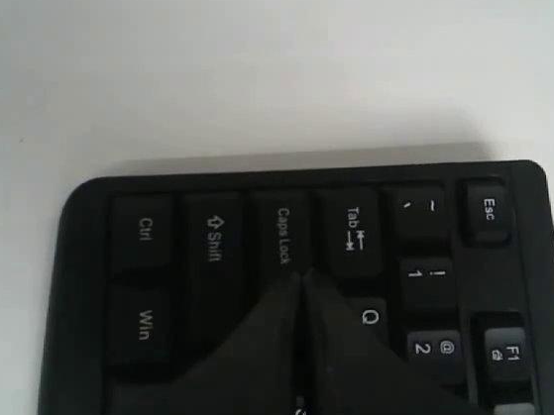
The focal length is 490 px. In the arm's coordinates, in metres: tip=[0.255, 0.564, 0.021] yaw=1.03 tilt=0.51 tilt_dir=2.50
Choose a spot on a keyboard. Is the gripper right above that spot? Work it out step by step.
Keyboard: pixel (217, 236)
Spot straight below the gripper: (293, 320)
Error right in the image ≈ -0.022 m
Error up in the image ≈ 0.024 m
Image right, in the arm's axes = (cos(yaw), sin(yaw)) = (cos(1.03), sin(1.03)) = (0.515, 0.857)
Image up, in the arm's axes = (-sin(yaw), cos(yaw)) = (-0.857, 0.515)
Move = error right · image right + error up · image up = -0.022 · (0.515, 0.857) + 0.024 · (-0.857, 0.515) = (-0.032, -0.006) m
New position = tip + move = (0.255, 0.564) + (-0.032, -0.006) = (0.223, 0.558) m
Length of the move = √((-0.032)² + (-0.006)²) = 0.033 m
Lined up (within 0.02 m)? 0.033 ≥ 0.02, so no
